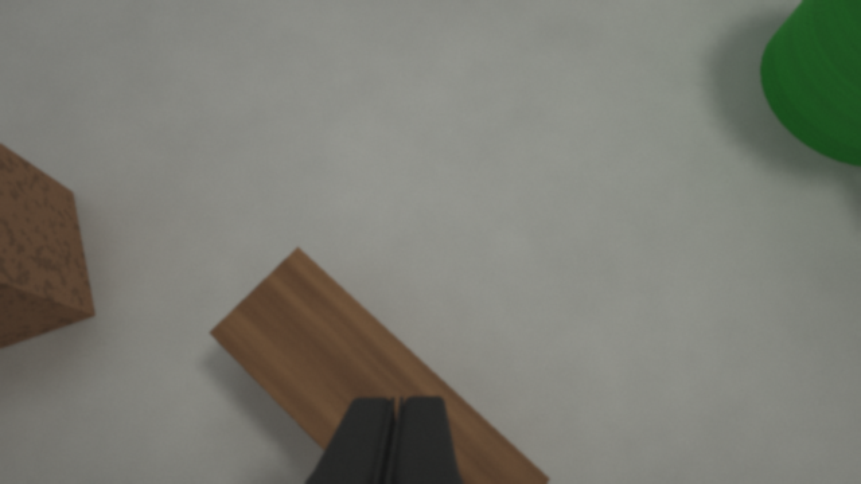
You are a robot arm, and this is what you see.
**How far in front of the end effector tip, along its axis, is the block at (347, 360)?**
6.0 centimetres more.

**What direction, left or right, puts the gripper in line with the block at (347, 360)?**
Hmm, left.

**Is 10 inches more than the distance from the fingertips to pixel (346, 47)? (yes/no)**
yes

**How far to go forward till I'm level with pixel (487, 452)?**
About 4.9 centimetres.

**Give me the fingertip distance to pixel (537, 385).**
It measures 10.6 centimetres.

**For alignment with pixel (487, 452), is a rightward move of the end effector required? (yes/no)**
yes

